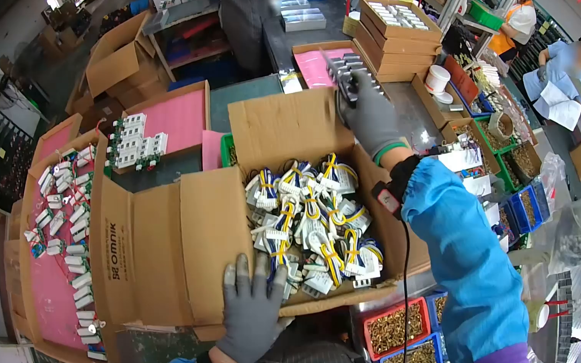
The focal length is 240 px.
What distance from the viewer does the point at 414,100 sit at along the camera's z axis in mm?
846

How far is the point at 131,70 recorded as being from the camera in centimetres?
99.2

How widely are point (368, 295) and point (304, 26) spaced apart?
3.873ft

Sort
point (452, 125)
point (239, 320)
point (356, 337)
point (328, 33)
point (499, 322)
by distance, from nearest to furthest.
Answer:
1. point (499, 322)
2. point (239, 320)
3. point (356, 337)
4. point (452, 125)
5. point (328, 33)

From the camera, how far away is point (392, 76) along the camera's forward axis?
2.740 feet

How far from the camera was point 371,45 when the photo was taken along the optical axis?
2.575 feet

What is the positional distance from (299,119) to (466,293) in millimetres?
386

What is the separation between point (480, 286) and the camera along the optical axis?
0.175 meters

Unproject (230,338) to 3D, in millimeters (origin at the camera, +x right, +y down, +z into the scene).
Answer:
(-93, 233, 287)

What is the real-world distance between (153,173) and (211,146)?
25.1 centimetres

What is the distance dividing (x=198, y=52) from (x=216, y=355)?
6.064 feet

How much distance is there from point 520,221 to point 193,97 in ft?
4.198

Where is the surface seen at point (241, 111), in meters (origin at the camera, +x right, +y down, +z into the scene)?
(-0.090, -0.130, 0.413)

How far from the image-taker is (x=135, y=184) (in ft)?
2.471

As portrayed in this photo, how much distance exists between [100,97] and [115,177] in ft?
4.132

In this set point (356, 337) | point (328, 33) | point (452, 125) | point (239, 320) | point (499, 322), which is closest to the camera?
point (499, 322)

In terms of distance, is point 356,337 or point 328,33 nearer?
point 356,337

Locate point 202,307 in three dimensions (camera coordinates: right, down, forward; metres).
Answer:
(-0.149, 0.205, 0.329)

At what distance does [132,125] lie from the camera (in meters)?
0.774

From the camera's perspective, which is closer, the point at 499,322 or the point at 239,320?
the point at 499,322

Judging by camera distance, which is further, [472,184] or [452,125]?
[452,125]

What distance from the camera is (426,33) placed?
2.154 ft

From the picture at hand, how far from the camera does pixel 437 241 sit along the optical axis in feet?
0.837
